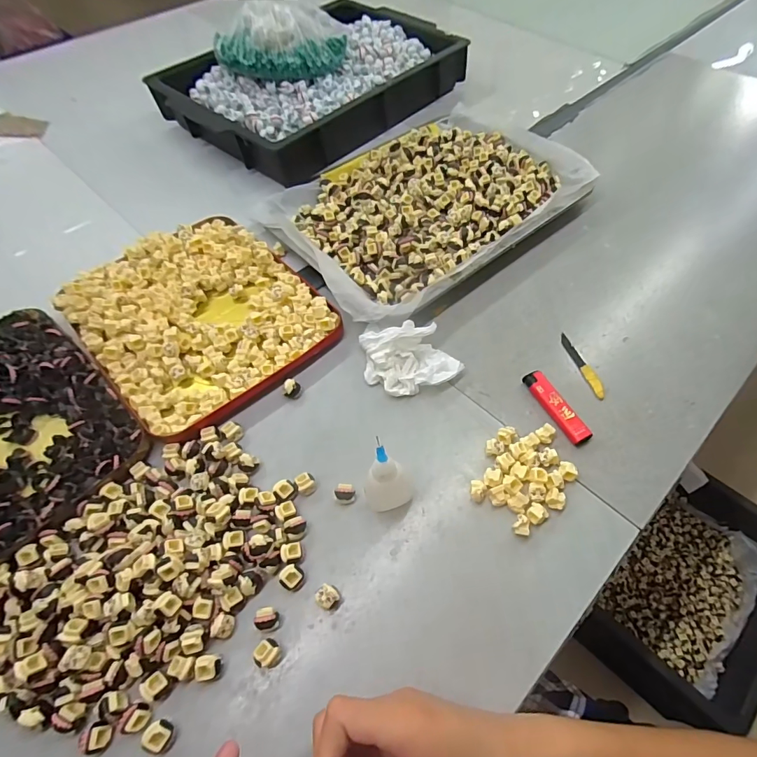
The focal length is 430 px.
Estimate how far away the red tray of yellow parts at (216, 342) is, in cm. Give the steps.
Edges: (122, 400), (298, 274)
True size across the line of sight ~ 21.6 cm
Apparent size = sqrt((298 - 122)**2 + (400 - 274)**2) = 216 px
Distance = focal length * true size / apparent size = 430 * 21.6 / 216 = 43.0 cm
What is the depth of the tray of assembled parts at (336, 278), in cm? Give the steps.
Edges: (338, 307), (569, 148)
True size across the line of sight ~ 34.0 cm
Apparent size = sqrt((569 - 338)**2 + (307 - 148)**2) = 280 px
Distance = focal length * true size / apparent size = 430 * 34.0 / 280 = 52.2 cm
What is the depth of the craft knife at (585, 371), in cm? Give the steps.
Edges: (561, 333), (605, 397)
True size across the line of sight ~ 7.5 cm
Apparent size = sqrt((605 - 561)**2 + (397 - 333)**2) = 78 px
Distance = focal length * true size / apparent size = 430 * 7.5 / 78 = 41.3 cm
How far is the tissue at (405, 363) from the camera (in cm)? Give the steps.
Edges: (365, 367), (463, 367)
True size across the line of sight ~ 9.3 cm
Apparent size = 463 - 365 = 98 px
Distance = focal length * true size / apparent size = 430 * 9.3 / 98 = 40.8 cm
